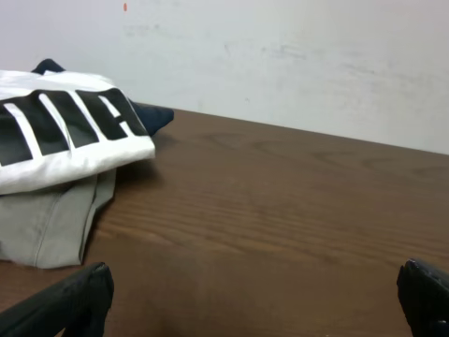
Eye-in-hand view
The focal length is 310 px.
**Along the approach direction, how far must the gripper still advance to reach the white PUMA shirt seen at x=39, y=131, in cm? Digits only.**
18.1

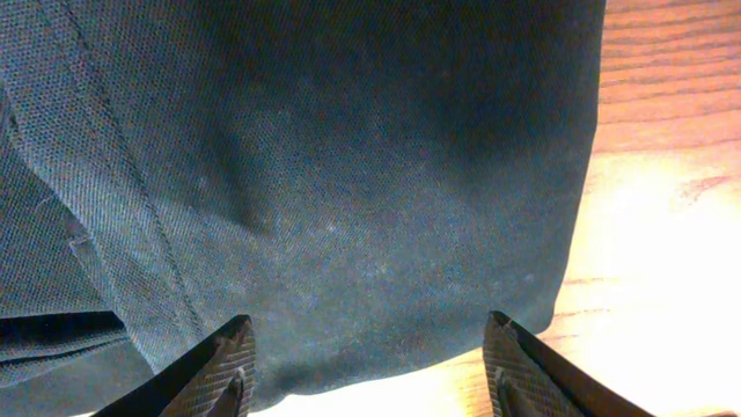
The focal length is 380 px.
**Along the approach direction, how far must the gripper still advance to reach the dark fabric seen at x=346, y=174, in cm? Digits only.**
5.3

